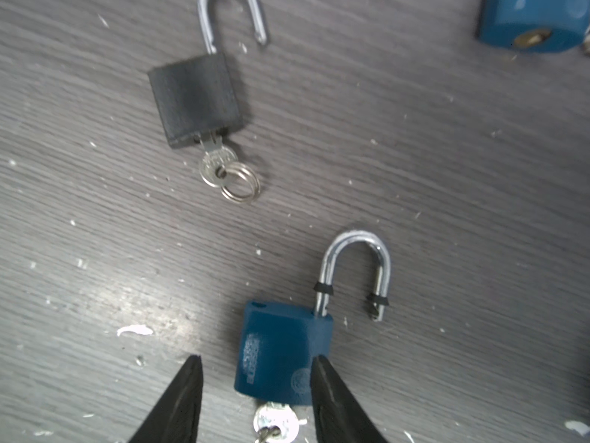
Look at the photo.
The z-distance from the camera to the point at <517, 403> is 13cm.
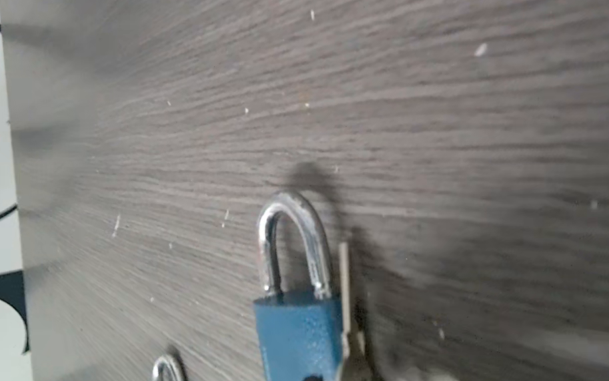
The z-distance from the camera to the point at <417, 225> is 10cm.
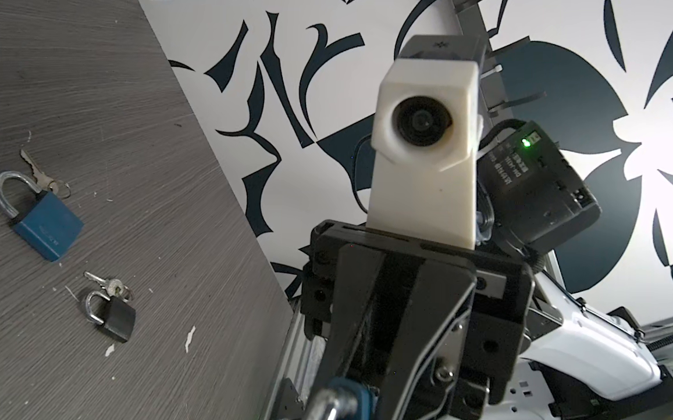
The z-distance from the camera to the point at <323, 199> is 73cm.
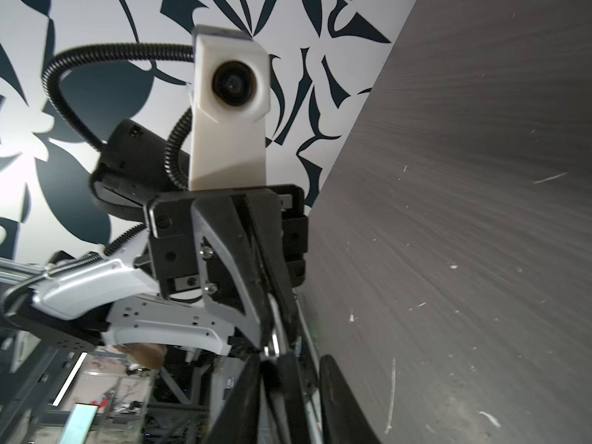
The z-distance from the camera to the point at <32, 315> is 31cm.
